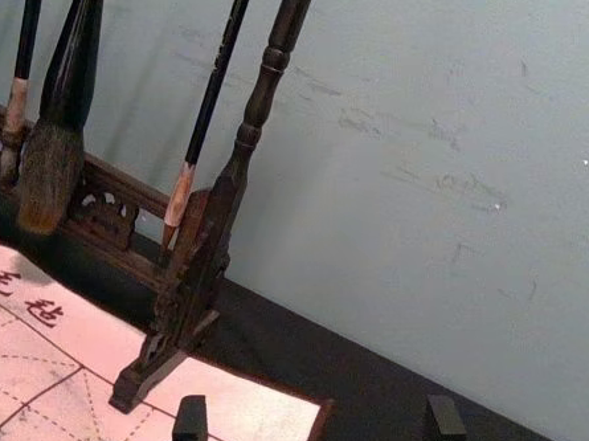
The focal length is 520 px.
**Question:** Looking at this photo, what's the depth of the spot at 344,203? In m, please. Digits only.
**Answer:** 0.406

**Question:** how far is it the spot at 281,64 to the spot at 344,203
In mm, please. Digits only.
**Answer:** 169

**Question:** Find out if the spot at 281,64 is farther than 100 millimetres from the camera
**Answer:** Yep

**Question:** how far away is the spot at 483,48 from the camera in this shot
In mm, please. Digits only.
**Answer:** 351

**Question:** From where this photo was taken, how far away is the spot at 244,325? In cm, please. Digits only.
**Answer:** 39.6

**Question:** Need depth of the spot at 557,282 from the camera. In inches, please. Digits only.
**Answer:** 14.8

